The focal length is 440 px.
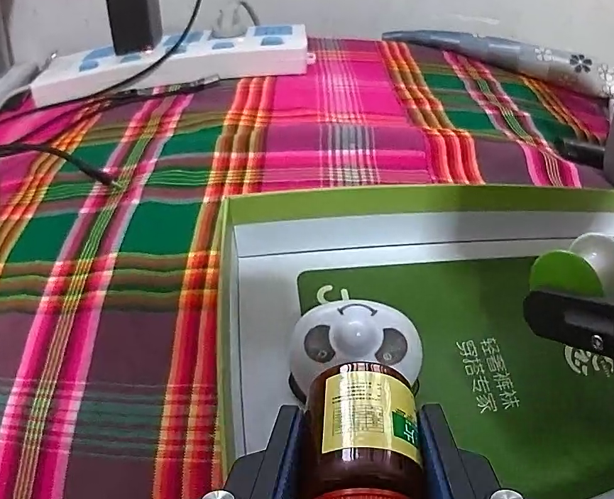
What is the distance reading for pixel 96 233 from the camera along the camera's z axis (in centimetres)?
21.0

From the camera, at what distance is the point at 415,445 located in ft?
0.306

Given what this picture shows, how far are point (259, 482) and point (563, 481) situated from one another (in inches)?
4.39

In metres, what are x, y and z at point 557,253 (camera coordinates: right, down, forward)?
(0.092, -0.001, 0.144)

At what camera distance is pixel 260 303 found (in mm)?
176

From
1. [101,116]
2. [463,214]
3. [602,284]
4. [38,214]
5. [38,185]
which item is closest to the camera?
[602,284]

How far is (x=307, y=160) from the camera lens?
249mm

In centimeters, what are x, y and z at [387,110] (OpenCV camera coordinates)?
(5.6, -10.2, 30.4)

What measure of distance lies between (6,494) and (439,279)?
201 mm

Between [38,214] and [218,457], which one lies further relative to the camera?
[38,214]

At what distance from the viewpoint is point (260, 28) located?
0.372m

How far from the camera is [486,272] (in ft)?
0.614

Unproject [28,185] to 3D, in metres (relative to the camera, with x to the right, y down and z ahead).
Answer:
(-0.186, -0.048, 0.247)

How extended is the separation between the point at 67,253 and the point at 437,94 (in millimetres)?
290

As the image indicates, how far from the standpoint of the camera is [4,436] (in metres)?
0.133

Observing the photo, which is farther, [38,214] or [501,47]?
[501,47]

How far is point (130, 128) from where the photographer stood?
0.956ft

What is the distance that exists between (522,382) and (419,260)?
0.232 feet

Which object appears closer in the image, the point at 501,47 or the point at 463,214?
the point at 463,214

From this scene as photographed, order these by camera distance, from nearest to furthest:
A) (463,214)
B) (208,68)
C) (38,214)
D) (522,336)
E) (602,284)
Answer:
(602,284), (522,336), (463,214), (38,214), (208,68)

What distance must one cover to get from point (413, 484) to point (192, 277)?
5.22 inches

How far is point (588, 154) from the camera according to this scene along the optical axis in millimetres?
266

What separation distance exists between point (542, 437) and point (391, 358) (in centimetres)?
6.6
